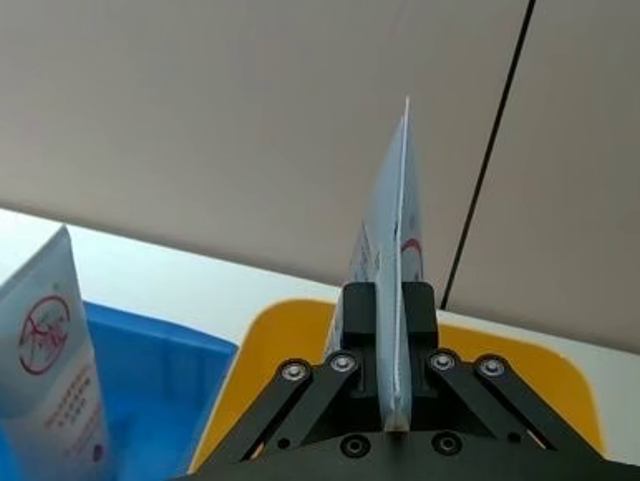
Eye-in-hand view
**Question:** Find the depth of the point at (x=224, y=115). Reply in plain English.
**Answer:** About 0.478 metres.

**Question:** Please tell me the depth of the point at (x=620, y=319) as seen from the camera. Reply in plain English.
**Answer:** Approximately 0.512 metres.

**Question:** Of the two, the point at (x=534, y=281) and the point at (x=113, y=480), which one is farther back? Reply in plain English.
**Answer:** It's the point at (x=534, y=281).

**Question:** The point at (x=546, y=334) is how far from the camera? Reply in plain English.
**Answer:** About 0.543 metres from the camera.

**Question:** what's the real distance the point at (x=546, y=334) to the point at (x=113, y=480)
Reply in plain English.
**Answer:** 0.351 metres

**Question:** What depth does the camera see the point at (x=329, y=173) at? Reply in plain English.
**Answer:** Maybe 0.490 metres.

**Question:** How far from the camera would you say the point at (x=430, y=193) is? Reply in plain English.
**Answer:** It's roughly 0.479 metres from the lens.

